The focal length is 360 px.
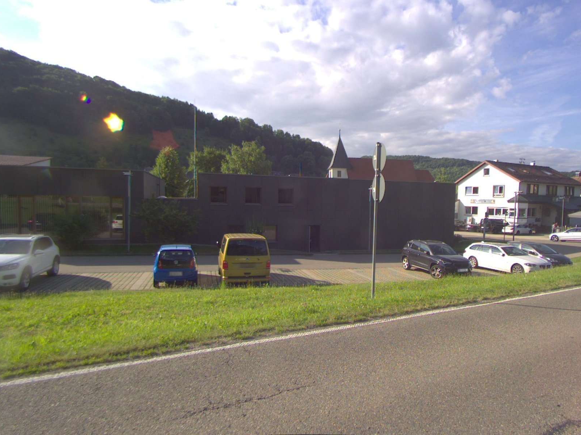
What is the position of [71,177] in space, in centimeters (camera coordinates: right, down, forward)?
(-1421, -251, 2425)

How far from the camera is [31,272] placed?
1352 cm

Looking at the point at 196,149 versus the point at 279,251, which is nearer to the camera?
the point at 279,251

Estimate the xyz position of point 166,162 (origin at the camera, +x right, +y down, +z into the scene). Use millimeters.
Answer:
(-17528, -7449, 51989)

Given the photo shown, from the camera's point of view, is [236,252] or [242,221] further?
[242,221]

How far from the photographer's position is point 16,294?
11.4m

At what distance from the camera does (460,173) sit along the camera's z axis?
56066mm

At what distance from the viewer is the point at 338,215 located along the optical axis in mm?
28933

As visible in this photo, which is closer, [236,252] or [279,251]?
[236,252]

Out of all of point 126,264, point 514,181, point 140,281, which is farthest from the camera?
point 514,181

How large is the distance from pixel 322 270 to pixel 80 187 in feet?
56.9

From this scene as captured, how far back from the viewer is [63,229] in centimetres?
2223

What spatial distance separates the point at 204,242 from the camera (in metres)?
26.5

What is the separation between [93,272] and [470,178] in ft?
178

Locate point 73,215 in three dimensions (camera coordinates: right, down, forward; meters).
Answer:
(-13.10, -0.10, 22.53)

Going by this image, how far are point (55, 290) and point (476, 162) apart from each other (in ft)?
184

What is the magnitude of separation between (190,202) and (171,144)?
103ft

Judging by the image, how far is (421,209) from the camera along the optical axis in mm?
30749

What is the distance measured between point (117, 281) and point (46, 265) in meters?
3.42

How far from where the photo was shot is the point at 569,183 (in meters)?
53.8

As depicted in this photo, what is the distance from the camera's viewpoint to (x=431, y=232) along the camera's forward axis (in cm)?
3122

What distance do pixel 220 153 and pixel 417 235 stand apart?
2018 inches

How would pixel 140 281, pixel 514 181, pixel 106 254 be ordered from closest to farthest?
pixel 140 281
pixel 106 254
pixel 514 181
